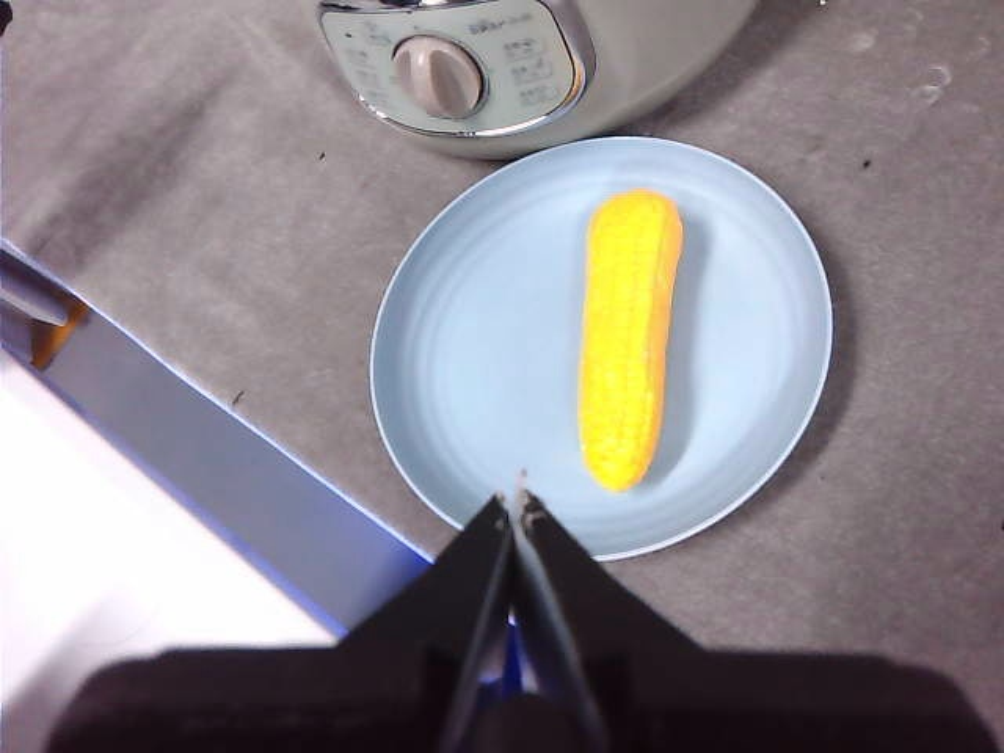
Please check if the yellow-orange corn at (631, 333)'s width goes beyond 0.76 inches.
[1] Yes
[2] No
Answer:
1
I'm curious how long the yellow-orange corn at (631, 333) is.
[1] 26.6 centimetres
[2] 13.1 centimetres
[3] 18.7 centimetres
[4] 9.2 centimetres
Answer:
2
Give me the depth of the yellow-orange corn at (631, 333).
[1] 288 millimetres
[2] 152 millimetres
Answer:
1
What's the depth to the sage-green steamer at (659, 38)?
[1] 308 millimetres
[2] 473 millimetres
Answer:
1
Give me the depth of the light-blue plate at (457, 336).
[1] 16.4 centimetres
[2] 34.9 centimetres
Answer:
2
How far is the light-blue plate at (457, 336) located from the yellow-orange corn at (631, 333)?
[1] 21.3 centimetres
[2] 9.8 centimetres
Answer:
2
